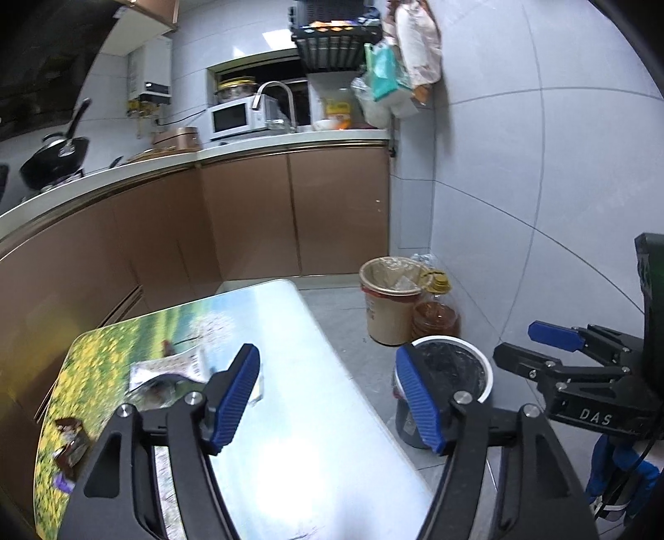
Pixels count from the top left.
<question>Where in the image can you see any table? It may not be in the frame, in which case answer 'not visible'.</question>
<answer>(299, 415)</answer>
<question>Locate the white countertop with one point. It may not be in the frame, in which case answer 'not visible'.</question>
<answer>(291, 141)</answer>
